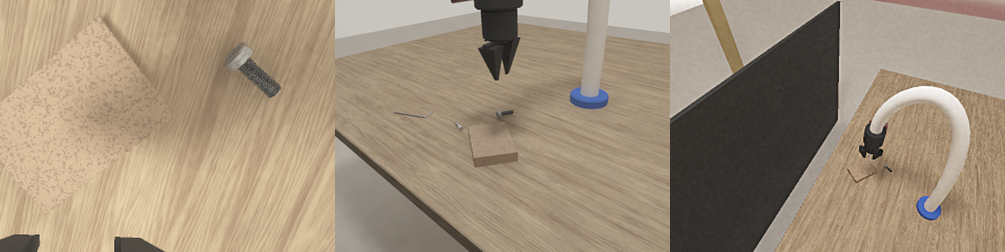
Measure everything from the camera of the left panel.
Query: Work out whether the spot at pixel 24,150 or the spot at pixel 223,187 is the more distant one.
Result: The spot at pixel 223,187
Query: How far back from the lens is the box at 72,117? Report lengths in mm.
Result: 225 millimetres
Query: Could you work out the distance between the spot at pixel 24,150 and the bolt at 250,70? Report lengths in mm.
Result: 152 millimetres
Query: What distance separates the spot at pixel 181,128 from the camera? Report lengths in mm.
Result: 258 millimetres
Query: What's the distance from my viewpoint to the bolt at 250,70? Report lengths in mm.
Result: 242 millimetres
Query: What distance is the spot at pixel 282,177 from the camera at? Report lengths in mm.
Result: 275 millimetres
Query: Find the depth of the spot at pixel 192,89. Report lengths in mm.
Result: 253 millimetres
